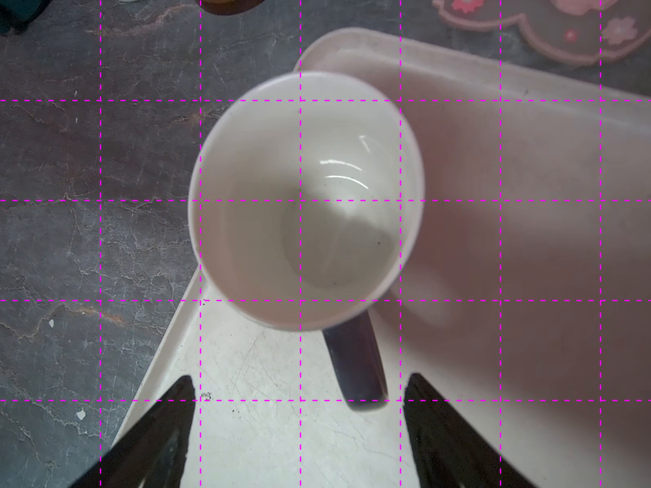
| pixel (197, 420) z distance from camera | 181 mm |
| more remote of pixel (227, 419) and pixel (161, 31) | Pixel (161, 31) |
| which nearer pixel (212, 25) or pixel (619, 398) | Pixel (619, 398) |
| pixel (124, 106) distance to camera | 234 mm |
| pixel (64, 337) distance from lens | 214 mm |
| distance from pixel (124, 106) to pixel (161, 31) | 74 mm |
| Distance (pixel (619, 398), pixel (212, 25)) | 348 mm |
